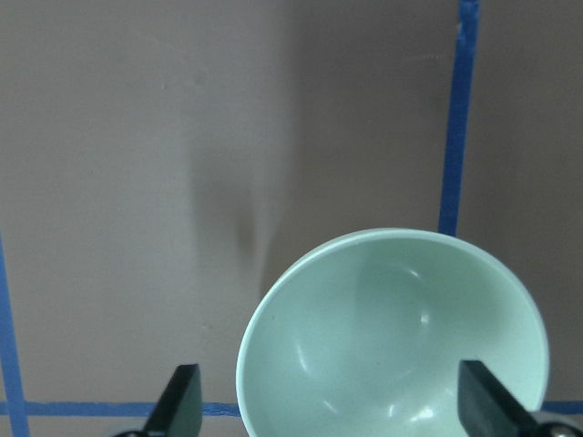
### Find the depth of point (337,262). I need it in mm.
Point (337,262) sits about 199 mm away.

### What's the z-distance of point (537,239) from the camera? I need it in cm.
Close to 19.7 cm.

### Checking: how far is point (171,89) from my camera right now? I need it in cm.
Point (171,89) sits about 17.9 cm away.

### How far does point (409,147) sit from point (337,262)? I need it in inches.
About 2.4 in.

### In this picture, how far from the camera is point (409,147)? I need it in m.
It's about 0.187 m away.

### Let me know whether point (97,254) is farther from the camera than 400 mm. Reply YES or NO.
NO.

